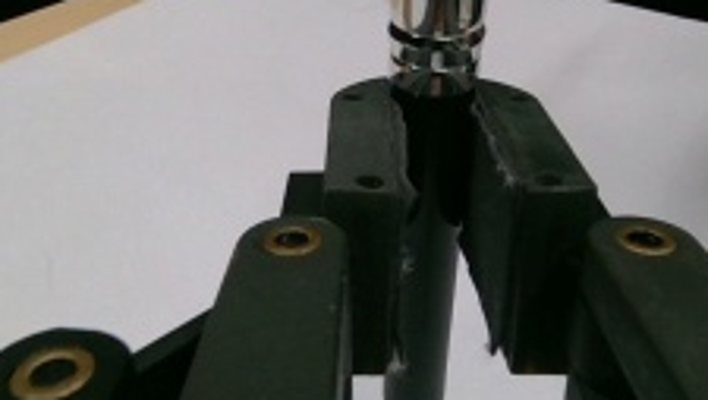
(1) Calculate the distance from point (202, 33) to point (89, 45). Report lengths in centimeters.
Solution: about 6.6 cm
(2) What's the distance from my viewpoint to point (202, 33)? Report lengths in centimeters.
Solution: about 41.8 cm
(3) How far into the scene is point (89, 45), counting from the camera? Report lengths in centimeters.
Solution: about 40.1 cm
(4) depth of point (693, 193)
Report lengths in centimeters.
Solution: about 29.6 cm
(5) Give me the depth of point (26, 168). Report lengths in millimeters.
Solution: about 304 mm
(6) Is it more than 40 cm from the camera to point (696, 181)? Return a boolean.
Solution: false
